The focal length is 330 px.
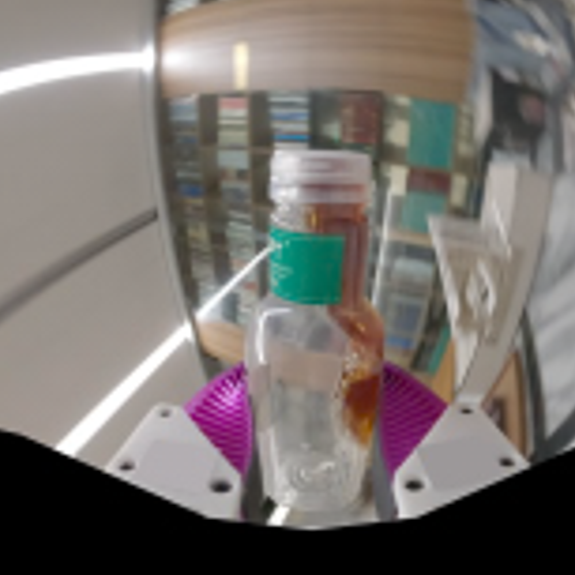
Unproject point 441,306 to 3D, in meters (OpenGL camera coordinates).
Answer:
(1.169, -0.178, -2.332)

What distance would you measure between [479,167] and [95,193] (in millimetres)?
2918

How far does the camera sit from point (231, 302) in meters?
3.36

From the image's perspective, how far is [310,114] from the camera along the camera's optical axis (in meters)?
1.96

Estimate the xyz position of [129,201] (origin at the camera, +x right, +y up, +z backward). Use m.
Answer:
(-1.480, 0.740, -2.723)

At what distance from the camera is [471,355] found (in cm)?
66.5

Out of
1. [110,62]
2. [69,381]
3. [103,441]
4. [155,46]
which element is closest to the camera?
[110,62]

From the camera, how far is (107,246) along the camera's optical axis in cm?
264.9

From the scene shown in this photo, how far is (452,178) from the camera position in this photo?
179.1 cm

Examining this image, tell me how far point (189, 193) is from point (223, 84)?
3.496 feet

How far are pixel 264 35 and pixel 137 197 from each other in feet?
6.08

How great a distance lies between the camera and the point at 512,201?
0.51m

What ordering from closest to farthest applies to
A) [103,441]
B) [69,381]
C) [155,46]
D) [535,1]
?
[535,1], [155,46], [69,381], [103,441]

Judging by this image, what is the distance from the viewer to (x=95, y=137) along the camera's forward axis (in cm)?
216.3

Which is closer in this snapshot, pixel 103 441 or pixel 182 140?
pixel 182 140

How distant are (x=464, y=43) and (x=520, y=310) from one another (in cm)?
165.0

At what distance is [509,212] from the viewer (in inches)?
21.05

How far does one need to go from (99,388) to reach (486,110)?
368.1 centimetres

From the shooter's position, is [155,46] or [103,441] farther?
[103,441]

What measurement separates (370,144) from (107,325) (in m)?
2.82

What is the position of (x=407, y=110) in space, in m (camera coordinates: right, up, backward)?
(0.724, 1.049, -1.681)

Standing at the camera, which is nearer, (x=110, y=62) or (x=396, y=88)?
(x=396, y=88)

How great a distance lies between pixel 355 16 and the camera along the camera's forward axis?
1.45 m
